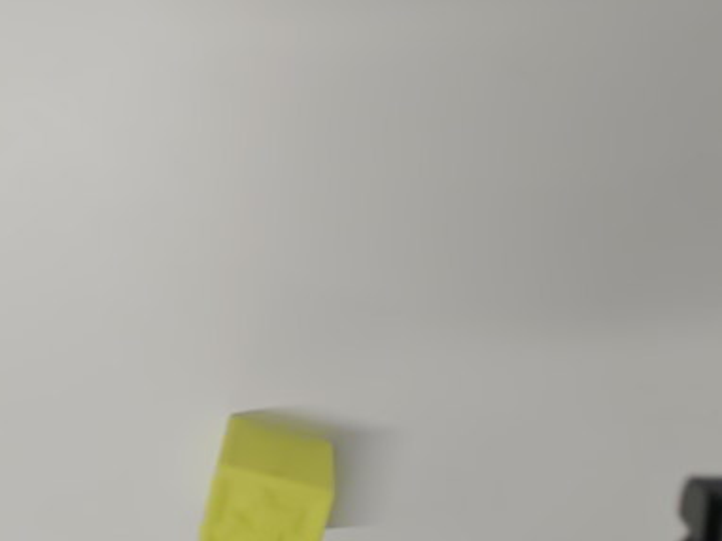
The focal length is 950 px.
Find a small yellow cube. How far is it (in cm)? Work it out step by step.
Pixel: (265, 506)
Edges: (211, 486), (333, 514)
Size in pixels = √((333 − 211)² + (514 − 486)²) = 125 px
True size ≈ 5.7 cm
Depth = focal length × true size ÷ size in pixels = 950 × 5.7 ÷ 125 = 43.3 cm
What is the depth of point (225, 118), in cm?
44.0
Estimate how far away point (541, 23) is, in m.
0.43
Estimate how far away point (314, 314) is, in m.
0.46
